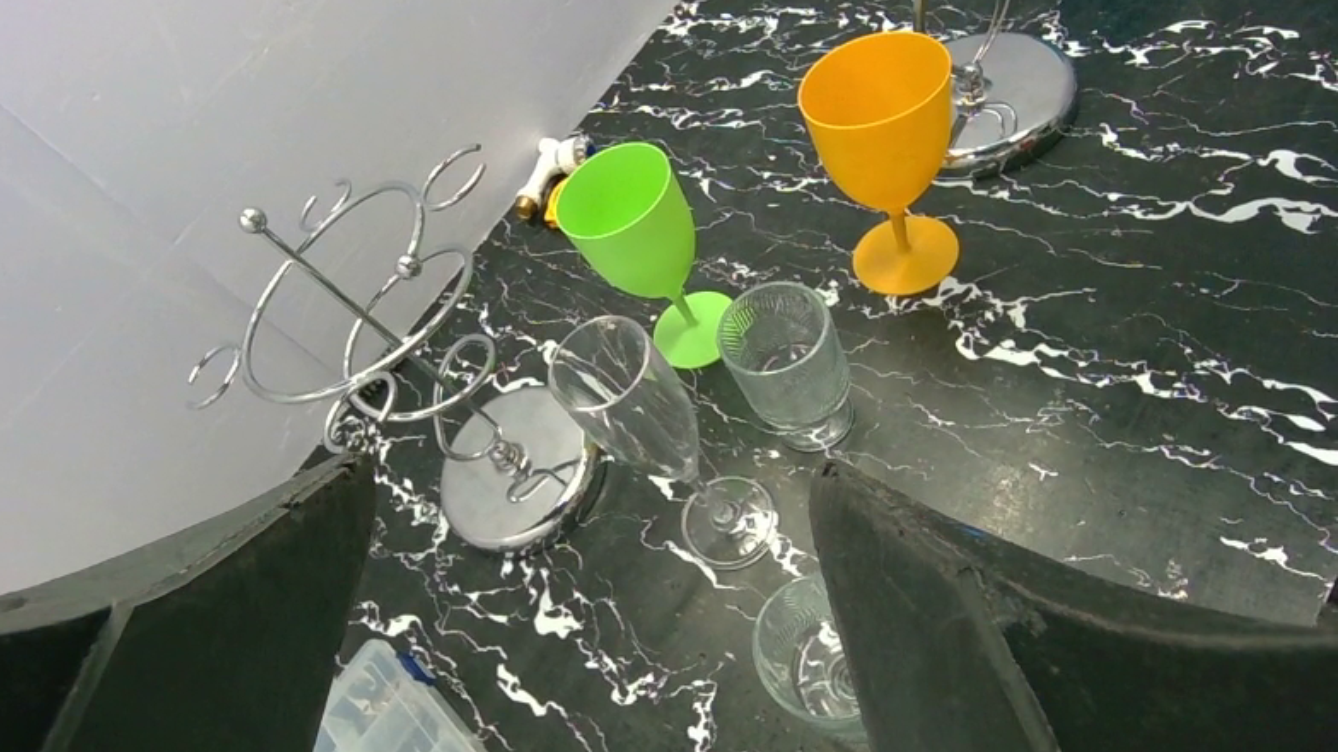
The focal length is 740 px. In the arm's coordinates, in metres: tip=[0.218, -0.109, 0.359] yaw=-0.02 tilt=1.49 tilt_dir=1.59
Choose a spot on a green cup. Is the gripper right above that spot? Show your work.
Green cup: pixel (627, 254)
Where the gripper would land: (852, 736)
Offset right in the picture ≈ -0.071 m
Offset up in the picture ≈ 0.269 m
Picture right, in the arm's axes = (cos(yaw), sin(yaw)) = (cos(-0.02), sin(-0.02)) = (1.000, -0.020)
Picture up, in the arm's axes = (-sin(yaw), cos(yaw)) = (0.020, 1.000)
Move = offset right * picture right + offset up * picture up = -0.071 * (1.000, -0.020) + 0.269 * (0.020, 1.000) = (-0.066, 0.270) m
New position = tip + move = (0.218, -0.109) + (-0.066, 0.270) = (0.152, 0.161) m
Distance to move = sqrt((-0.066)^2 + 0.270^2) = 0.278 m
Lined up (within 0.02 m)? 0.278 >= 0.02, so no
